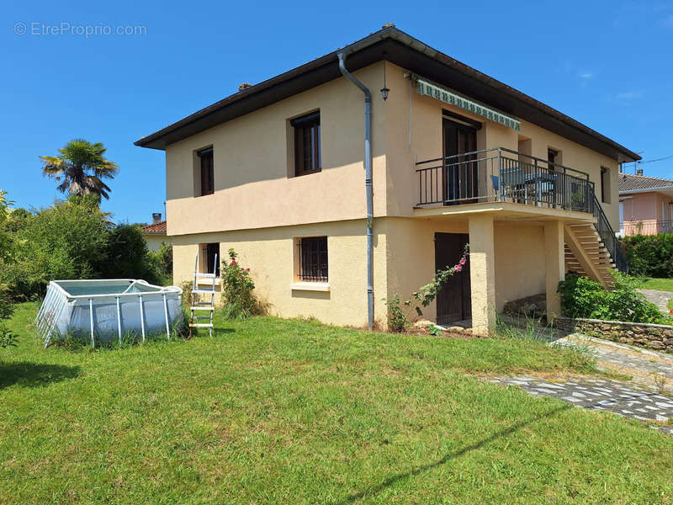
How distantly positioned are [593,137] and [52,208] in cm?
2046

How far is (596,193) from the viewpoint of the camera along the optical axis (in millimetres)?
16281

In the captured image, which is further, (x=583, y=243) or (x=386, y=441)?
(x=583, y=243)

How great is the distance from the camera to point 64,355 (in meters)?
6.57

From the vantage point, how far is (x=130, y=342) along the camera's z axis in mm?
7262

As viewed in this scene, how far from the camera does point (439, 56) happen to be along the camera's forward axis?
27.3ft

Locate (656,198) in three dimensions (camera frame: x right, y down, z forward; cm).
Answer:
(1996, -338, 2580)

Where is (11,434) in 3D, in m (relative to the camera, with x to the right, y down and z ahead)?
(-2.99, 1.68, 3.81)

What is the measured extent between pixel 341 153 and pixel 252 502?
773 cm

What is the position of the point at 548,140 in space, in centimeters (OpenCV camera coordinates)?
(703, -370, 1375)

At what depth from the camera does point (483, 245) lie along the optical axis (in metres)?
8.45

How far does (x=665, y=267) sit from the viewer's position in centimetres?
2117

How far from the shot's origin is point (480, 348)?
7051 mm

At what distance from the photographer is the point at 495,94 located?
34.2 feet

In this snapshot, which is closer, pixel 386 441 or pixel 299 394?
pixel 386 441

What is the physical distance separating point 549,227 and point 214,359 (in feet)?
29.8

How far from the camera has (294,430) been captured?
3.96 m

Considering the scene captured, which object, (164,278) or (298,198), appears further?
(164,278)

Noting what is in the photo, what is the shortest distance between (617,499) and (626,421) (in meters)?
1.68

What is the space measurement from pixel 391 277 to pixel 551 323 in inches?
159

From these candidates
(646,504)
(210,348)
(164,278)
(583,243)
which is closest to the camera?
(646,504)

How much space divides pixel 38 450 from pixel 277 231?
8016mm

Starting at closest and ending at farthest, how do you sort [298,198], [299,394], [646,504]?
1. [646,504]
2. [299,394]
3. [298,198]
